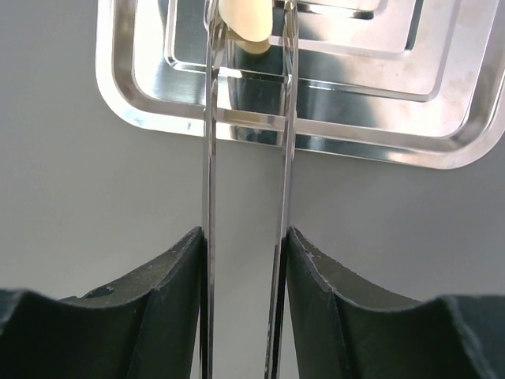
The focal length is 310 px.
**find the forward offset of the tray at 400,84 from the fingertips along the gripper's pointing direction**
99 mm more.

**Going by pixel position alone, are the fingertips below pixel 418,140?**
Yes.

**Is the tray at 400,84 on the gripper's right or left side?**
For the tray at 400,84, it's right.

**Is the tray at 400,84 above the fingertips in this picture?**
Yes.

